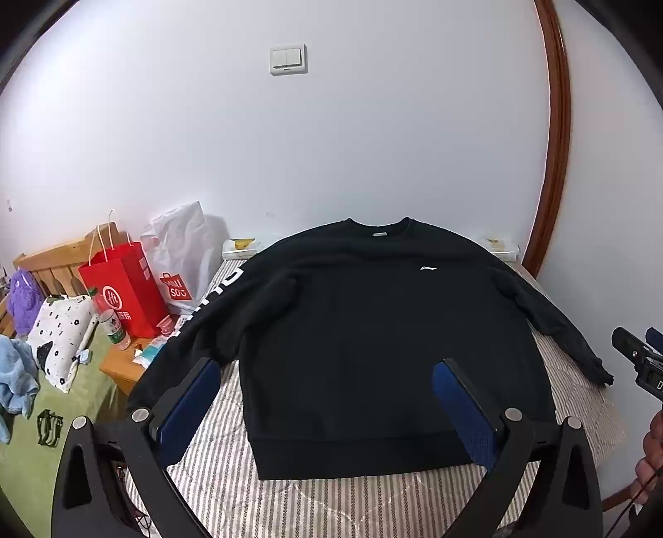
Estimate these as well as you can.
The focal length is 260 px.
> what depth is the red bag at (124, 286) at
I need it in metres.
0.52 m
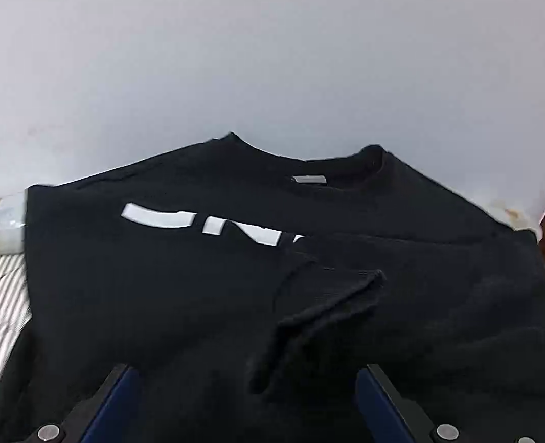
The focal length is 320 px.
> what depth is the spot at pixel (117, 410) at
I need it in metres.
0.08 m
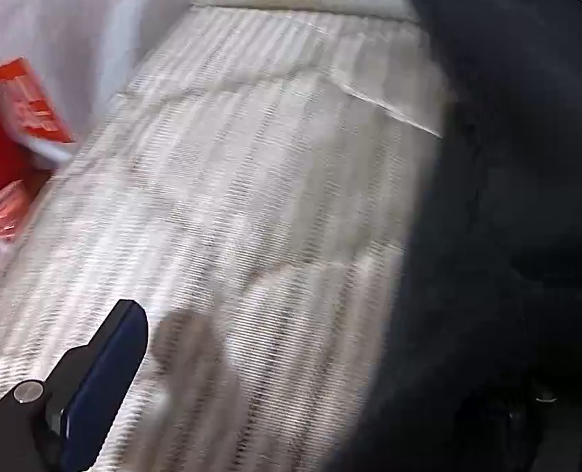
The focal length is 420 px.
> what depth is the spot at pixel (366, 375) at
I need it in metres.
0.12 m
